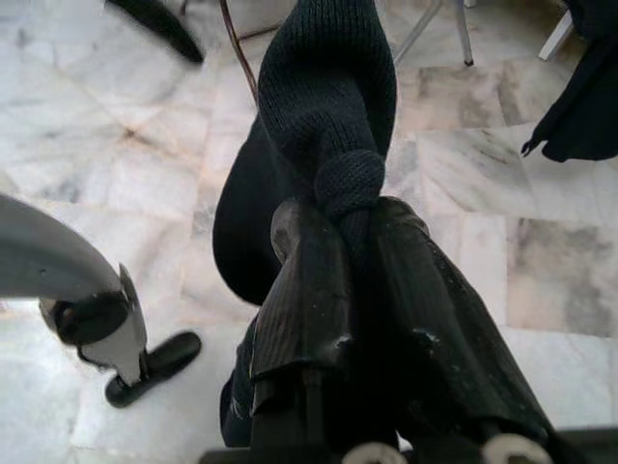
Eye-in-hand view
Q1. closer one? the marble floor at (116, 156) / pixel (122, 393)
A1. Pixel (122, 393).

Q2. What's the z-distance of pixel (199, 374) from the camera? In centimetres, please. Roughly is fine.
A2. 75 cm.

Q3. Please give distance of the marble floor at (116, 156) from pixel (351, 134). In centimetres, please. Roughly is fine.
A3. 111 cm.

